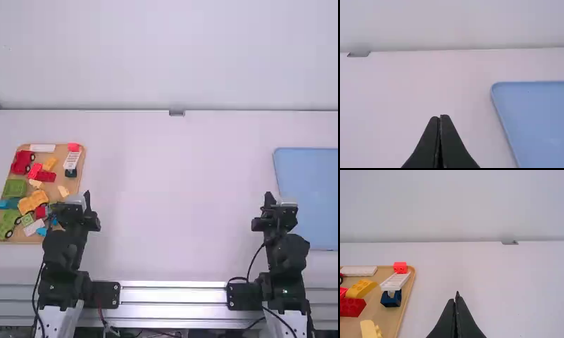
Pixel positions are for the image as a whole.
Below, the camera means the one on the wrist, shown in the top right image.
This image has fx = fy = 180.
Operator: Figure out the distance from the fingertips to the blue tray at pixel (545, 121). Use millimetres. Reply in plain English.
Robot: From the end effector fingertips to the blue tray at pixel (545, 121) it is 313 mm.
